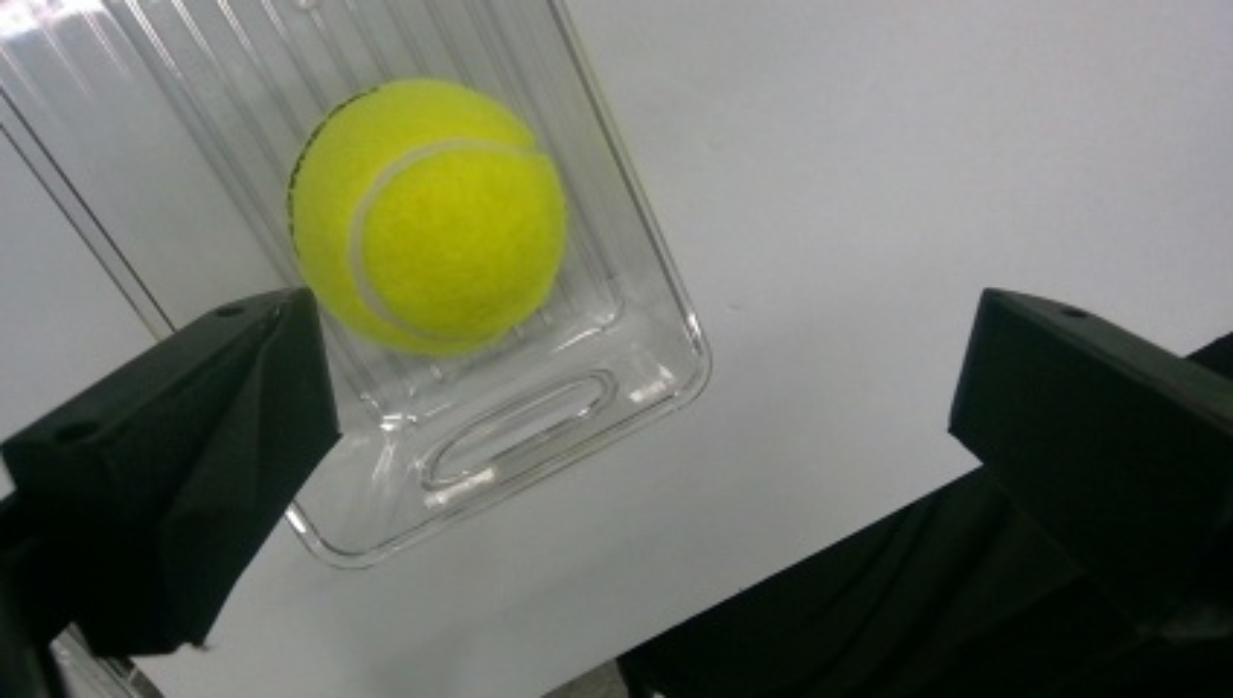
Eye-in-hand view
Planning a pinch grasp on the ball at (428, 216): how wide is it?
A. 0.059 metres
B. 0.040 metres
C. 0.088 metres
A
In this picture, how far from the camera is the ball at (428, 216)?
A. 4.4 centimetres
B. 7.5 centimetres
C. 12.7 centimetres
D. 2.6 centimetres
C
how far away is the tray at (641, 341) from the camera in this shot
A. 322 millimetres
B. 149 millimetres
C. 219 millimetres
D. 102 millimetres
C
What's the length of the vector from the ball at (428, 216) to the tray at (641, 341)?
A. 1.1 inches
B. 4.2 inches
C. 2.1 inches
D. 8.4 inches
B
